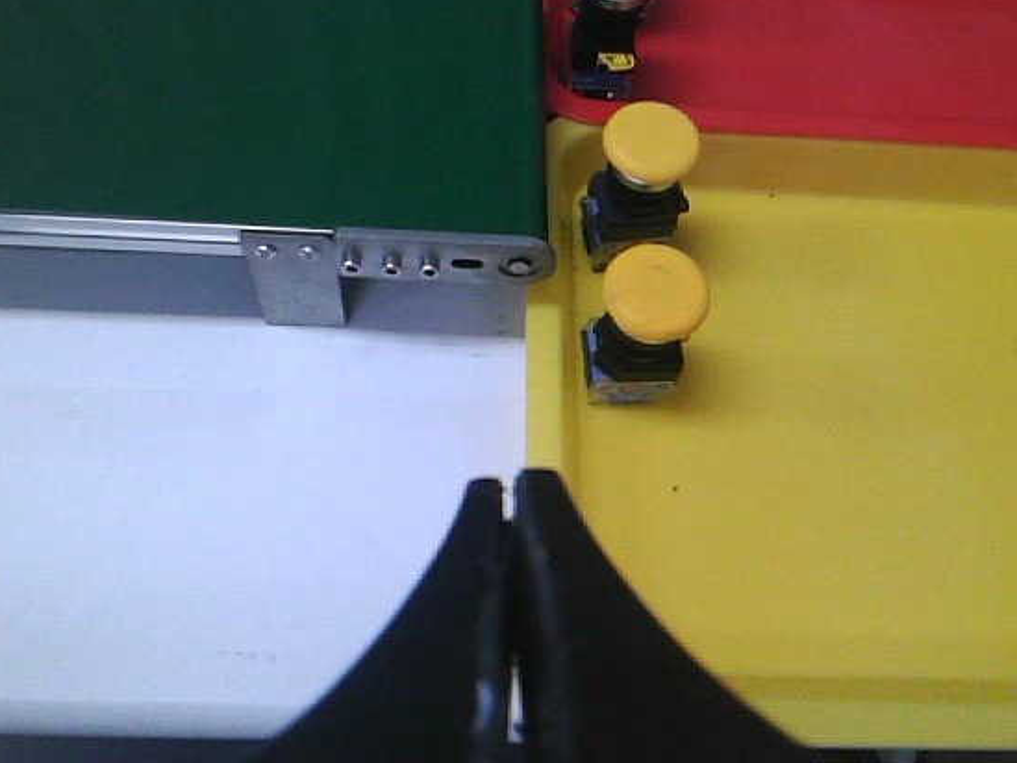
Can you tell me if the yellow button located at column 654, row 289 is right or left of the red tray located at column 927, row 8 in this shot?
Left
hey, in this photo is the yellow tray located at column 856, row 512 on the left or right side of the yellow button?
Right
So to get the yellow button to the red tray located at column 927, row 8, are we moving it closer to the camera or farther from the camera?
Farther
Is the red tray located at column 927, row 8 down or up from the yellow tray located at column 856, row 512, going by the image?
Up
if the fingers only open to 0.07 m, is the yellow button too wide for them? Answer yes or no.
No
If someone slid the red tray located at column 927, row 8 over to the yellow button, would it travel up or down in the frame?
Down
